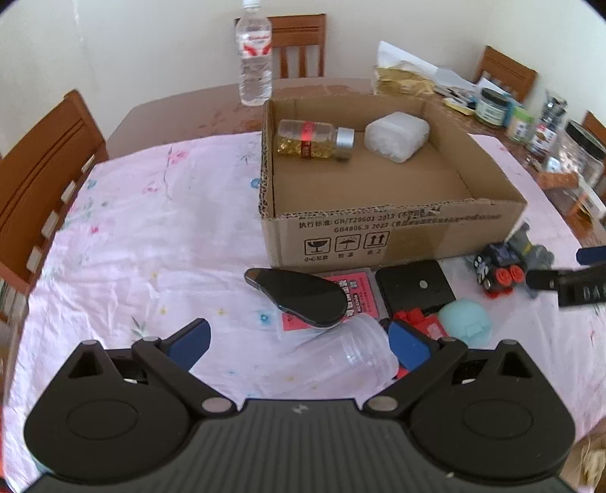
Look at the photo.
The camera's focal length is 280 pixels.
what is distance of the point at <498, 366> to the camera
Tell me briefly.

Along the camera's viewing axis, the point at <498, 366> is 6.7 cm out.

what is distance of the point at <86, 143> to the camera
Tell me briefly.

Along the camera's viewing axis, the point at <86, 143> is 42.6 cm out.

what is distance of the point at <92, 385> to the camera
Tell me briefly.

Along the camera's viewing axis, the point at <92, 385> is 5.5 cm out.

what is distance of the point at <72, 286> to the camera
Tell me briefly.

Along the camera's viewing axis, the point at <72, 286> is 23.8 cm out.

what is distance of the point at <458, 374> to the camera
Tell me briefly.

Along the camera's viewing axis, the point at <458, 374> is 8.2 cm out.

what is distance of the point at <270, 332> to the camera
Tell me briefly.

Along the camera's viewing axis, the point at <270, 332> is 22.1 cm out.

